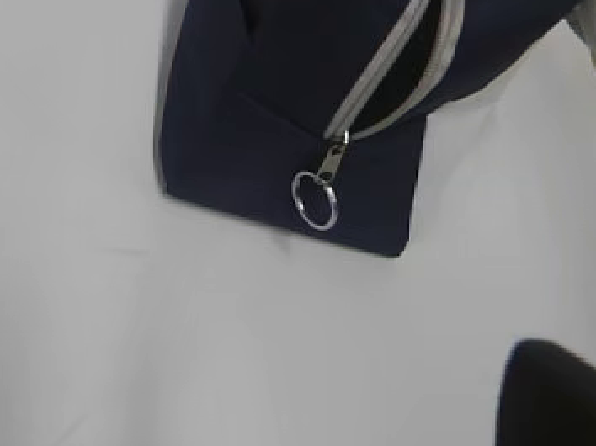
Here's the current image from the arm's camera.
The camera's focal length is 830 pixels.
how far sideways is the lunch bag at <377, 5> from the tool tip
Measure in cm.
Looks like 6.3 centimeters to the right.
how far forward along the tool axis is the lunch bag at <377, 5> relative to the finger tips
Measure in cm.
23.2 centimeters.
